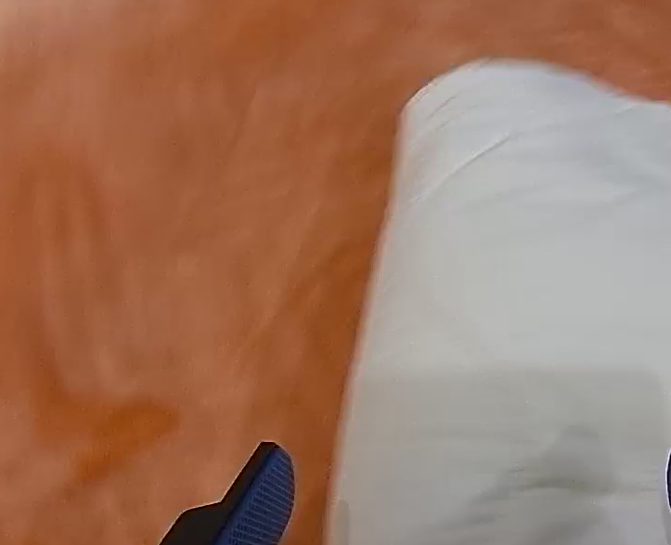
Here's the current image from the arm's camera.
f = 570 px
From this vantage point, how far off is point 172,417? Round it. 20 centimetres.
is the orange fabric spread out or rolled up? spread out
How far is the orange fleece cover located at 109,198 from the point located at 629,346? Round it. 23 centimetres.
Which is nearer to the camera, would you say: the orange fleece cover located at 109,198 or point 49,359? Point 49,359.
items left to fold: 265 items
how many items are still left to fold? 265 items
How far away from the viewer does the point located at 629,346 sit? Round it. 14 centimetres.
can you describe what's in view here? a smooth white item, possibly a pillow or folded fabric, lies on a soft-looking orange cover. the orange surface looks a bit blurry and has some darker patches. the dark and blue tip of a gripper shows at the bottom edge.
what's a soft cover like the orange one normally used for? it's normally spread over something like a bed to keep it covered or to keep people warm.
